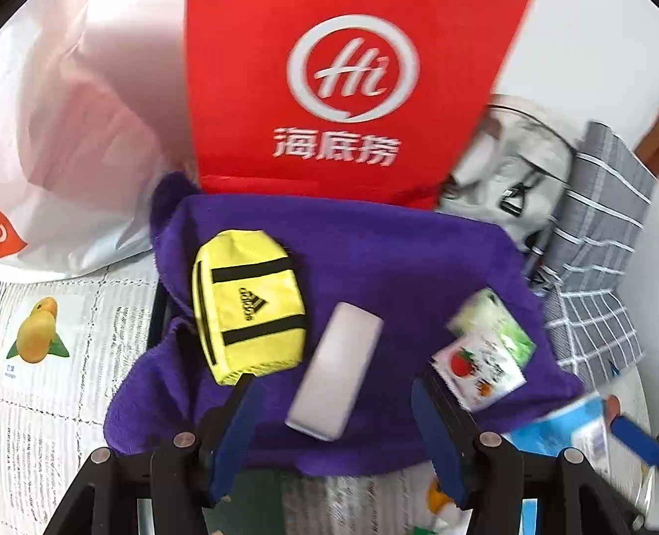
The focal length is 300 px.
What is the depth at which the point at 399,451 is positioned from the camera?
0.507ft

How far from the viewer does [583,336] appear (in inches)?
10.23

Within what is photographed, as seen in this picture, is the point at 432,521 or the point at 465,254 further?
the point at 465,254

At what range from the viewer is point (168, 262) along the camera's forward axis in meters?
0.202

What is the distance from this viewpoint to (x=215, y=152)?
0.220 metres

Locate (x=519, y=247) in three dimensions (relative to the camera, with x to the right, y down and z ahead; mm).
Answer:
(226, -30, 311)

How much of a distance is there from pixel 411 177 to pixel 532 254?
6.96 inches

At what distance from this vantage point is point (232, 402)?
0.290 feet

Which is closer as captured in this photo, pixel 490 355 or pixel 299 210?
pixel 490 355

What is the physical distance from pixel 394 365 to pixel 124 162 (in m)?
0.260

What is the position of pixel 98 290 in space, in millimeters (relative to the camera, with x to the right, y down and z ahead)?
(-203, 14, 210)

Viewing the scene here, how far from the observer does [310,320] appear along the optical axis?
0.228 metres

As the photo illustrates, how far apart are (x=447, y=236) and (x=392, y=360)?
14.2 centimetres

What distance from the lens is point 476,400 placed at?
20.1 cm

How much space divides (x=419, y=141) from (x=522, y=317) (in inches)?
7.41

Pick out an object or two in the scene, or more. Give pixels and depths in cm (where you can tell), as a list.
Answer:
- grey sponge block (335, 371): 16.1 cm
- green tissue pack (495, 319): 23.3 cm
- purple towel (391, 266): 27.6 cm
- red paper bag (342, 83): 18.1 cm
- yellow pouch (248, 305): 20.6 cm
- white plastic bag (61, 132)

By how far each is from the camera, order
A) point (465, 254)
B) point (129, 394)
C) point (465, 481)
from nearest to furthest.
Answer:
point (465, 481) < point (129, 394) < point (465, 254)

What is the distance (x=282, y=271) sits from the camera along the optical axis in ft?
0.733
